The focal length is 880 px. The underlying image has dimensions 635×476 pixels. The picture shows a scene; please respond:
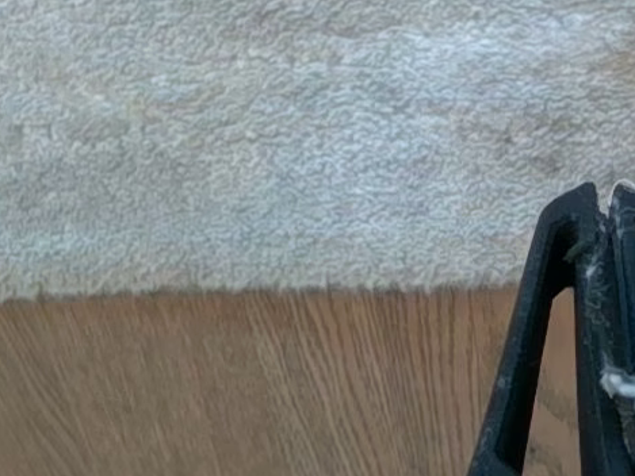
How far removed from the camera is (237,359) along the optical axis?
0.538 m

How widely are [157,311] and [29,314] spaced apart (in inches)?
3.07

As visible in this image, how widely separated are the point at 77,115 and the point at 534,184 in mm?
232

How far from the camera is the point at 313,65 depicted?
440 millimetres

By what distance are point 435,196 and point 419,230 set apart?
0.065 ft

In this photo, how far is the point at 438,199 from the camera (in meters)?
0.435

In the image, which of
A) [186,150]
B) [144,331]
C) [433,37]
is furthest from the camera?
[144,331]

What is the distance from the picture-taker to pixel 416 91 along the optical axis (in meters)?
0.425

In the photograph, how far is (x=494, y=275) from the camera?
43.8cm

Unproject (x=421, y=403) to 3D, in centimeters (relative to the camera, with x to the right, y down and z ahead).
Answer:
(6.2, 9.8, 51.9)

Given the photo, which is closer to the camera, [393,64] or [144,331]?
[393,64]

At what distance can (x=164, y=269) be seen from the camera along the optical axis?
0.507 meters

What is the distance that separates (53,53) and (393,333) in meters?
0.223

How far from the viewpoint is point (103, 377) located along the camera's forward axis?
0.568 m

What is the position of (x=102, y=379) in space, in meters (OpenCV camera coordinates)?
(-0.124, 0.085, 0.568)

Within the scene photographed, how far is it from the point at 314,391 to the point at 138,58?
20.9 cm

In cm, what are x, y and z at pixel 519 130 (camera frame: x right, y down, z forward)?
(9.6, -5.1, 41.3)

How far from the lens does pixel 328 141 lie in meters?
0.450

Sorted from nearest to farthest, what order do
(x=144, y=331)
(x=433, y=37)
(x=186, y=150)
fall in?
(x=433, y=37) → (x=186, y=150) → (x=144, y=331)

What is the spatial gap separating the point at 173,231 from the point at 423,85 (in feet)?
0.523

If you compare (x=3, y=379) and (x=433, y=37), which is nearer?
(x=433, y=37)

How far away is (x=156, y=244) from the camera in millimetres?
503
